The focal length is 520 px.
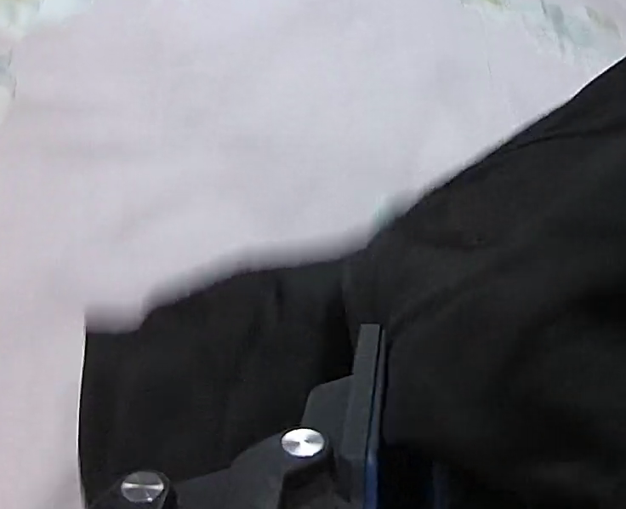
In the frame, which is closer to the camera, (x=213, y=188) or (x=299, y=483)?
(x=299, y=483)

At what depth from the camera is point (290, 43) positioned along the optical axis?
41.4 cm

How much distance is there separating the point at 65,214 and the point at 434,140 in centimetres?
26.3

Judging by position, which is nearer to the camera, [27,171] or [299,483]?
[299,483]

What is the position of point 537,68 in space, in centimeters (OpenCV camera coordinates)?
(23.6, -19.7, 49.5)

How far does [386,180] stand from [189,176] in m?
0.128

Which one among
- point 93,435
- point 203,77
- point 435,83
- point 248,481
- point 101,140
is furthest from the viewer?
point 435,83

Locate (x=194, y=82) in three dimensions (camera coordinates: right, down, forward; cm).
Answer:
(-8.8, -12.1, 35.5)

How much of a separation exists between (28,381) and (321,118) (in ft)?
0.849

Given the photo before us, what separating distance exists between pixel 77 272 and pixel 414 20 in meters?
0.419

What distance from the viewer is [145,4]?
39.8cm

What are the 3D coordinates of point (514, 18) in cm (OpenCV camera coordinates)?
(24.6, -29.5, 57.1)

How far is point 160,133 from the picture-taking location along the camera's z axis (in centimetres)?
31.8

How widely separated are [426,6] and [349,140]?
280 mm

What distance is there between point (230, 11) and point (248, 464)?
429 millimetres

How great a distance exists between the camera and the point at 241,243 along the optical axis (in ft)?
0.937

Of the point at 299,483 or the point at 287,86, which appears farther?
the point at 287,86

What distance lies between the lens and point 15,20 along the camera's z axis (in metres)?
0.338

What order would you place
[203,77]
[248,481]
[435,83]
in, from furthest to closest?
[435,83] > [203,77] > [248,481]

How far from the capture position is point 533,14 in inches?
23.71

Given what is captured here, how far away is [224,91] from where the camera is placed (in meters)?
0.357

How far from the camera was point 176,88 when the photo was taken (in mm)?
347

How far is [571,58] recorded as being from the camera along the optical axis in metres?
0.542
